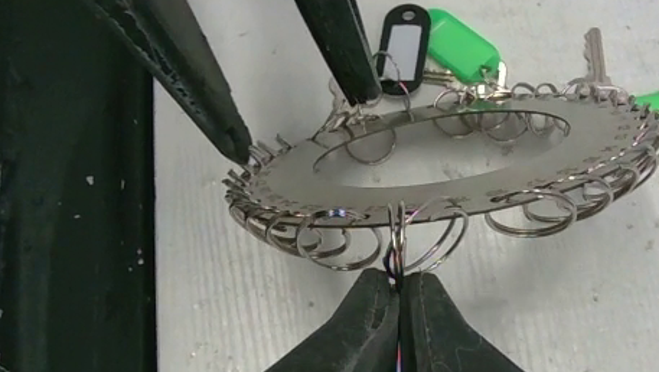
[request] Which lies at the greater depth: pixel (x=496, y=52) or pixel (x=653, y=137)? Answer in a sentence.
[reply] Given pixel (x=496, y=52) and pixel (x=653, y=137), the farther one from the lens is pixel (x=496, y=52).
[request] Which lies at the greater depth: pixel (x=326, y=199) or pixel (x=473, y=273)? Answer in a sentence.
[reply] Given pixel (x=326, y=199) and pixel (x=473, y=273), the farther one from the lens is pixel (x=473, y=273).
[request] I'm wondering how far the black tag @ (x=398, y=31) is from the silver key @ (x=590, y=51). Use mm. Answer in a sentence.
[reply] The actual distance between the silver key @ (x=590, y=51) and the black tag @ (x=398, y=31) is close to 88 millimeters.
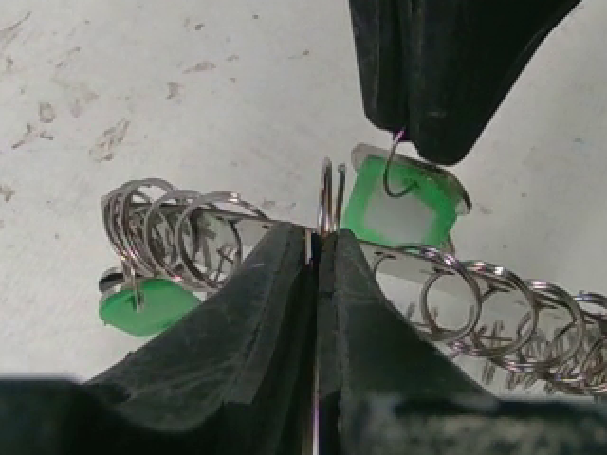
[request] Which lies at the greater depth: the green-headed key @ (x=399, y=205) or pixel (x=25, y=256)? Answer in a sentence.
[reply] Given the green-headed key @ (x=399, y=205) and pixel (x=25, y=256), the farther one from the lens is pixel (x=25, y=256).
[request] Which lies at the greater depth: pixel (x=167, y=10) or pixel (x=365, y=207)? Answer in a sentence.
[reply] Given pixel (x=167, y=10) and pixel (x=365, y=207), the farther one from the lens is pixel (x=167, y=10).
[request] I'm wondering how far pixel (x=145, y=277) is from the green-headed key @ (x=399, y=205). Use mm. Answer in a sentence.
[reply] The actual distance between the green-headed key @ (x=399, y=205) and pixel (x=145, y=277) is close to 67 millimeters.
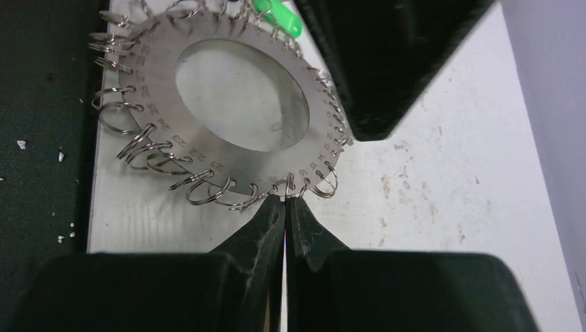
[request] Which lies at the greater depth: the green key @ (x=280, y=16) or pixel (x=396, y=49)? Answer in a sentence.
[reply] Given the green key @ (x=280, y=16) and pixel (x=396, y=49), the farther one from the lens is the green key @ (x=280, y=16).
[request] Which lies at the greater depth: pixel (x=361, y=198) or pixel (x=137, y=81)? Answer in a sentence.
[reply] Given pixel (x=361, y=198) and pixel (x=137, y=81), the farther one from the lens is pixel (x=361, y=198).
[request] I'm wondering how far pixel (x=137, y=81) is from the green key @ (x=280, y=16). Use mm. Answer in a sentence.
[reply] The actual distance between the green key @ (x=280, y=16) and pixel (x=137, y=81) is close to 124 millimeters.
